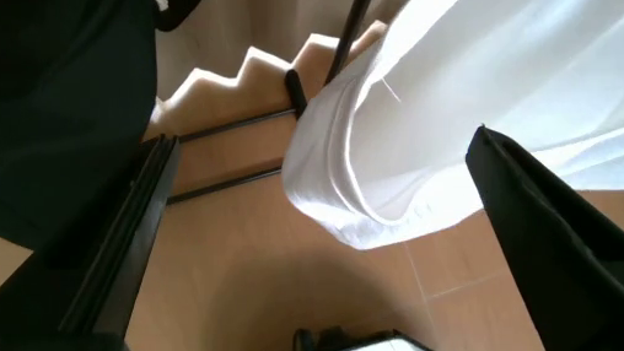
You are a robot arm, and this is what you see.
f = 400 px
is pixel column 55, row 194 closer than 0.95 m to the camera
yep

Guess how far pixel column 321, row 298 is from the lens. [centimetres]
107.9 cm

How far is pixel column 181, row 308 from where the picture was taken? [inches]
40.9 in

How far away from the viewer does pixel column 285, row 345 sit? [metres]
1.043 m

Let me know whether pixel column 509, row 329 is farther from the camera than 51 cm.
yep

